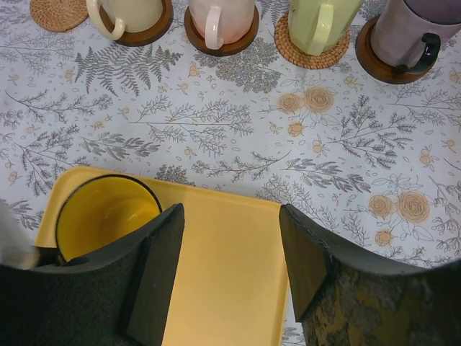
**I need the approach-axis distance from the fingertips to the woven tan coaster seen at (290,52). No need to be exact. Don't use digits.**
thirty-one centimetres

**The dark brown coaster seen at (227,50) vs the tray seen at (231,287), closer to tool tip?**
the tray

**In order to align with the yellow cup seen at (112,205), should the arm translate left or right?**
left

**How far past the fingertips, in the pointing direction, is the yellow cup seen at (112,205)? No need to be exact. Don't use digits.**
eight centimetres

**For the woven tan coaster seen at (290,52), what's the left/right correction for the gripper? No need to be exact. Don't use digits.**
eight centimetres right

